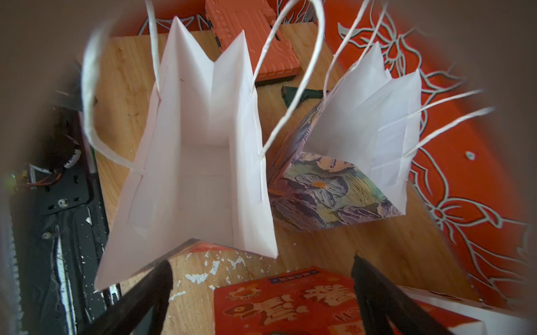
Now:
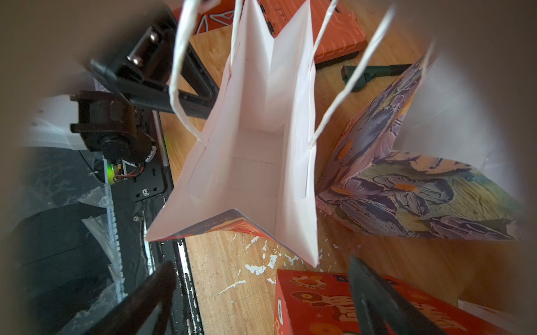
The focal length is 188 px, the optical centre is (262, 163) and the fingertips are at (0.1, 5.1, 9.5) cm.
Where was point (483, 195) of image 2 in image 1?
[363, 186]
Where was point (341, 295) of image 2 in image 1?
[271, 297]
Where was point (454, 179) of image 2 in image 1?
[346, 176]
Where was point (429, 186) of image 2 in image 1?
[333, 183]
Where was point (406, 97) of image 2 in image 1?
[317, 113]
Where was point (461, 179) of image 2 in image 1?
[350, 175]
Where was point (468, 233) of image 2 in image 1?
[359, 218]
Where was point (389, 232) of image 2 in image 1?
[314, 226]
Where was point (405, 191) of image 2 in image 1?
[320, 188]
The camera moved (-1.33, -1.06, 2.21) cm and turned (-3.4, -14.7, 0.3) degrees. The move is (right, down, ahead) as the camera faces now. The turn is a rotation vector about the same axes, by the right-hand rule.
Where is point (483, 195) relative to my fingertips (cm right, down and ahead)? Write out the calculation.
Match in image 1: (363, 186)
Lens distortion: small
With the camera's turn undone = (363, 186) rotated by (3.4, 14.7, -0.3) degrees = (436, 177)
Disparity in x = 436 - 483 = -47 px
Pixels from centre = 436 - 262 = 174 px
Depth = (focal length × move right - pixels from centre × move ahead) / disparity = (188 × (-1.33) - 174 × 2.21) / (-47) = (-250.04 - 384.54) / (-47) = -634.58 / (-47) = 13.5 cm
Right of the camera = (x - centre x) × depth / focal length = (483 - 262) × 13.5 / 188 = 15.9 cm
Down from the camera = (y - centre y) × depth / focal length = (195 - 163) × 13.5 / 188 = 2.3 cm
Offset = (right, down, depth) - fingertips = (15.9, 2.3, 13.5) - (0.1, 5.1, 9.5) = (15.8, -2.8, 4.0) cm
Between the fingers? no
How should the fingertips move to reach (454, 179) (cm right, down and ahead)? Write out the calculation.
Match in image 1: (346, 176)
Lens distortion: small
With the camera's turn undone = (346, 176) rotated by (3.4, 14.7, -0.3) degrees = (413, 165)
Disparity in x = 413 - 454 = -41 px
Pixels from centre = 413 - 262 = 151 px
Depth = (focal length × move right - pixels from centre × move ahead) / disparity = (188 × (-1.33) - 151 × 2.21) / (-41) = (-250.04 - 333.71) / (-41) = -583.75 / (-41) = 14.2 cm
Right of the camera = (x - centre x) × depth / focal length = (454 - 262) × 14.2 / 188 = 14.5 cm
Down from the camera = (y - centre y) × depth / focal length = (179 - 163) × 14.2 / 188 = 1.2 cm
Offset = (right, down, depth) - fingertips = (14.5, 1.2, 14.2) - (0.1, 5.1, 9.5) = (14.4, -3.9, 4.7) cm
Between the fingers? no
